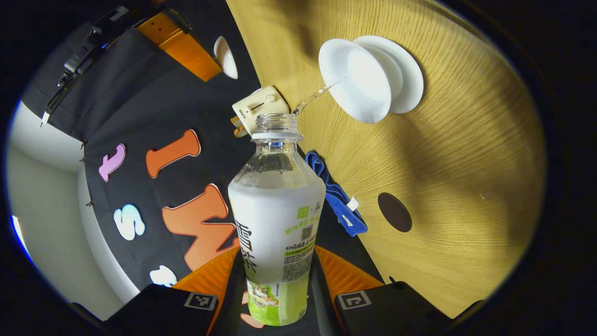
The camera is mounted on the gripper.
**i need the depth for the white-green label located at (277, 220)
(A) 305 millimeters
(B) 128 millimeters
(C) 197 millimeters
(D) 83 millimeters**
D

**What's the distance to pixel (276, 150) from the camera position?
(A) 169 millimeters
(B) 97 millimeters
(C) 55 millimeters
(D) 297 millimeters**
B

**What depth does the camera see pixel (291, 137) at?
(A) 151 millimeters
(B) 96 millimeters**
B

